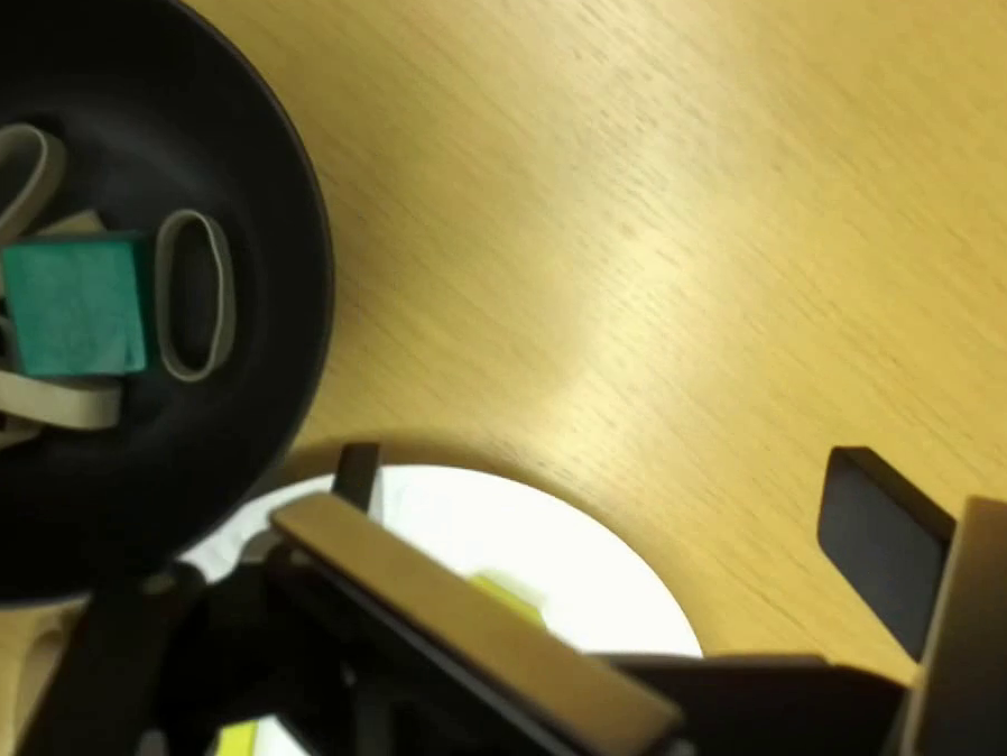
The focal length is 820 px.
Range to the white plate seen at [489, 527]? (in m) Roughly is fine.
0.27 m.

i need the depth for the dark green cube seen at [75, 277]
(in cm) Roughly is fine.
24 cm.

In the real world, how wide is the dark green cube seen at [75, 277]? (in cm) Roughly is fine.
4 cm.

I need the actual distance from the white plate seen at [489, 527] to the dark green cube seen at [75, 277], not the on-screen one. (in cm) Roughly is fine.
15 cm.

